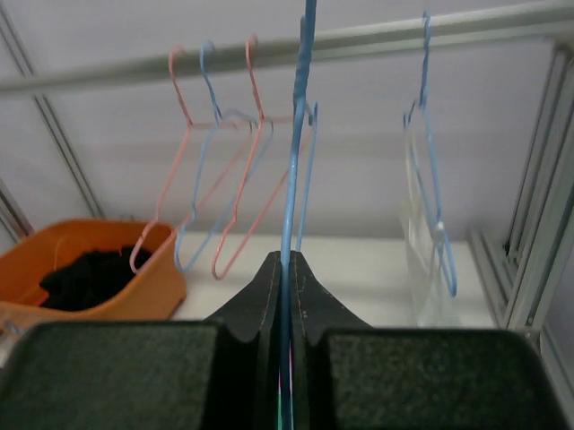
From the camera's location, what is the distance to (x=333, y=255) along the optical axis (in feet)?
2.844

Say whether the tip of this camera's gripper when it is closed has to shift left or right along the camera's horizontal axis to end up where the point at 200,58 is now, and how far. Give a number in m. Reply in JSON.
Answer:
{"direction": "left", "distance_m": 0.110}

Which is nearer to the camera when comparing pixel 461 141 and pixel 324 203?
pixel 461 141

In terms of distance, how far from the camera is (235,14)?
706 millimetres

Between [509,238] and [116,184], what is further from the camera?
[116,184]

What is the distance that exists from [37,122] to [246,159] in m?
0.587

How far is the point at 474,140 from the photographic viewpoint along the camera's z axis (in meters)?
0.734

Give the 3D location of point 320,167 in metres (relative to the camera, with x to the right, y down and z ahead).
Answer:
(0.080, -0.126, 0.859)

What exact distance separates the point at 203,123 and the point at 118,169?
1.116 feet

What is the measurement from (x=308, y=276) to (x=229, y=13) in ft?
2.462

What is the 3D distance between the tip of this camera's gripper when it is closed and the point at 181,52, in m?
0.414

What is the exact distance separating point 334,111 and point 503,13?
0.444 m

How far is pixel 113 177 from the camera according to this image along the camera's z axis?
1.049 metres

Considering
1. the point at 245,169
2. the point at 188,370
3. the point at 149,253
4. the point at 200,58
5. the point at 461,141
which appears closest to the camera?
the point at 188,370

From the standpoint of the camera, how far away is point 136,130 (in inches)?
36.72

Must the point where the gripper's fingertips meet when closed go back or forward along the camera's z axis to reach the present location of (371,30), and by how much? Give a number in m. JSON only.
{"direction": "forward", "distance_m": 0.238}

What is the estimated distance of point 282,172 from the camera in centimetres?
89.0

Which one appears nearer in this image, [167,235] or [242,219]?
[167,235]

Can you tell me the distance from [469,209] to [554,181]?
1.351 ft

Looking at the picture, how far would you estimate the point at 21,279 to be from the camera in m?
0.779

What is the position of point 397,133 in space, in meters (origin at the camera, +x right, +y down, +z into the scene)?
(0.241, -0.190, 0.766)

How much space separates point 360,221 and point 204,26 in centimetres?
58.2

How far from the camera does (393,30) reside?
38.0cm

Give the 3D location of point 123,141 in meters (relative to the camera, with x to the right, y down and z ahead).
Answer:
(-0.457, -0.215, 0.965)

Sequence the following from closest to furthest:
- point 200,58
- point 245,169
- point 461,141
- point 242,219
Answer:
point 200,58, point 461,141, point 245,169, point 242,219

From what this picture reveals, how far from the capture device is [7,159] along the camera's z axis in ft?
2.874

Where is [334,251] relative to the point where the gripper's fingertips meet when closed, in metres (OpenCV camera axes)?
(0.119, 0.062, 0.730)
